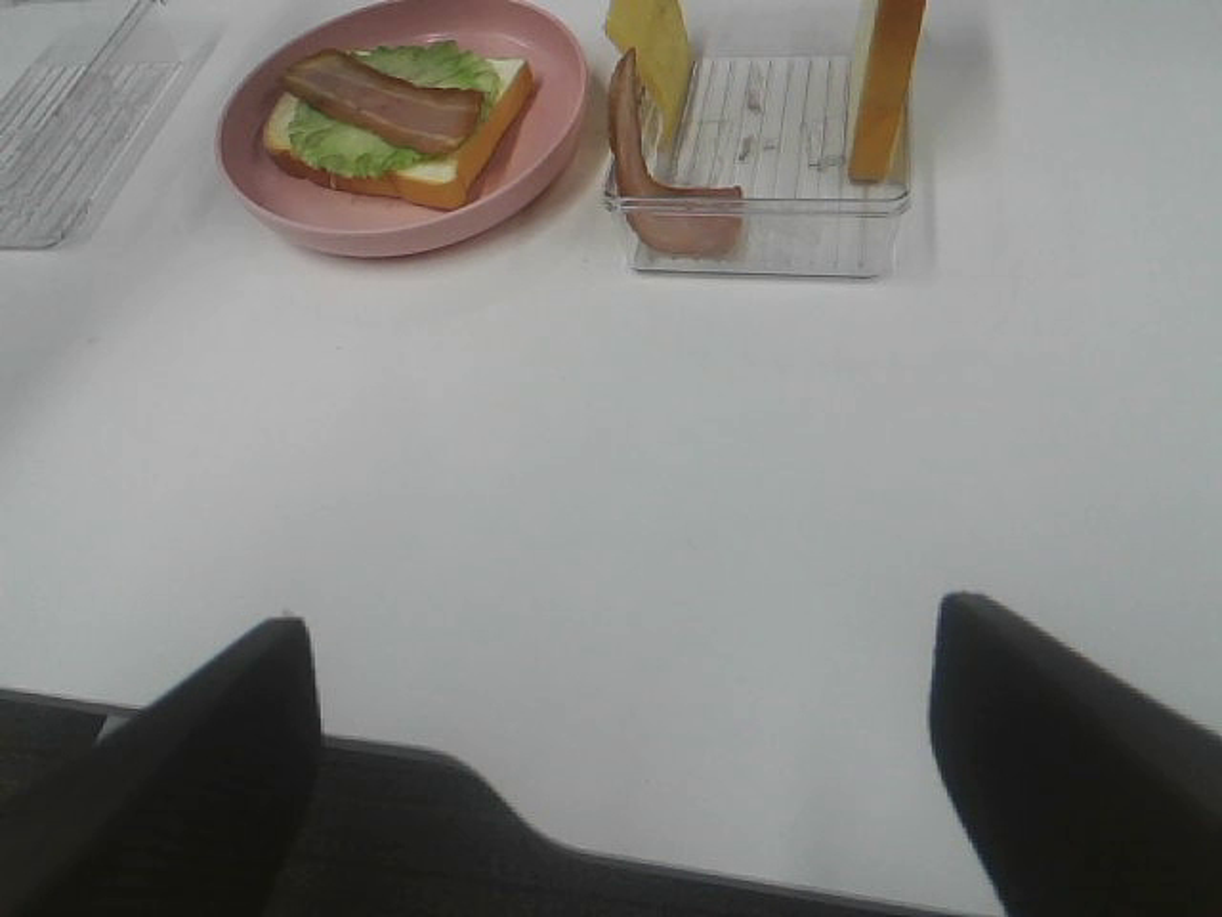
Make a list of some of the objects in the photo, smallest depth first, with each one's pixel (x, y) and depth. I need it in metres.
- orange rectangular block: [888, 35], 0.408 m
- bacon slice: [665, 232], 0.438 m
- bread slice: [445, 182], 0.477 m
- yellow sponge: [655, 29], 0.487 m
- bacon slice: [426, 119], 0.498 m
- green lettuce leaf: [317, 140], 0.504 m
- pink plate: [539, 148], 0.513 m
- clear plastic tray: [766, 113], 0.519 m
- clear plastic tray: [86, 85], 0.624 m

